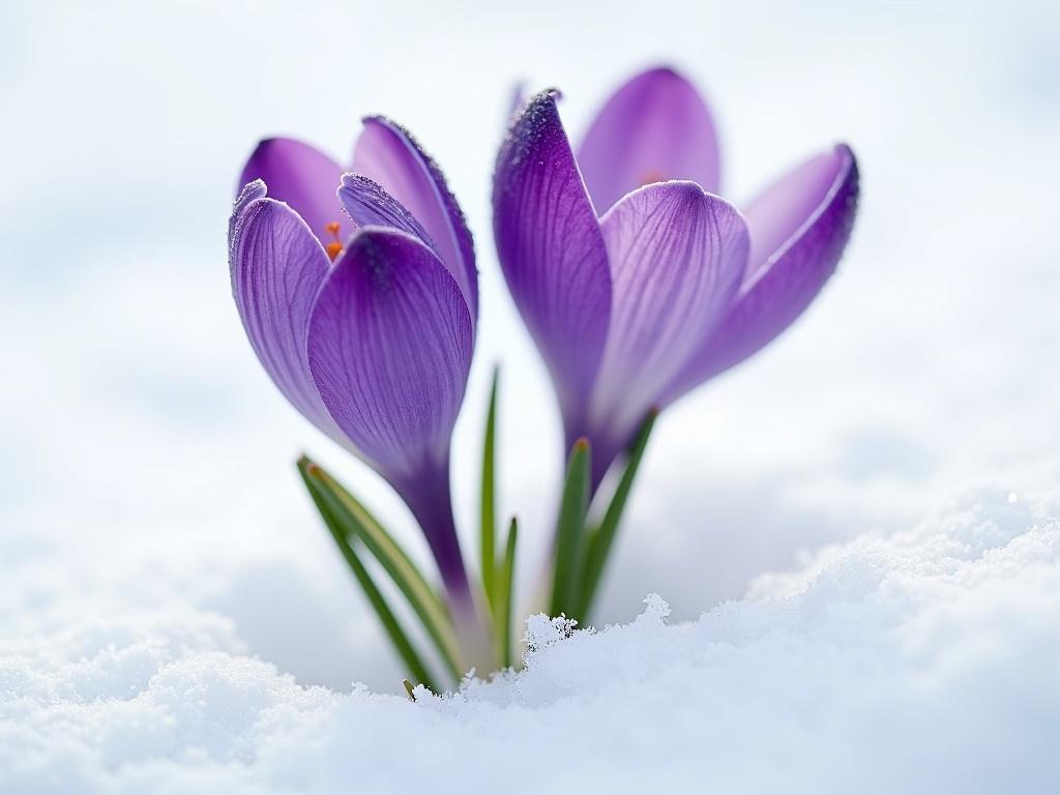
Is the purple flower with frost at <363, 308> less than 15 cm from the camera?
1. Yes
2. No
2
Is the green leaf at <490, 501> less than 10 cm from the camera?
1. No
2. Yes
1
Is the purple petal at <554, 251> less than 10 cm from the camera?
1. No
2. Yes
1
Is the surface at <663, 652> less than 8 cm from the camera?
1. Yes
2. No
2
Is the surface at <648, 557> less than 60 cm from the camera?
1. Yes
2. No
1
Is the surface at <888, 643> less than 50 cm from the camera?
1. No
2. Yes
2
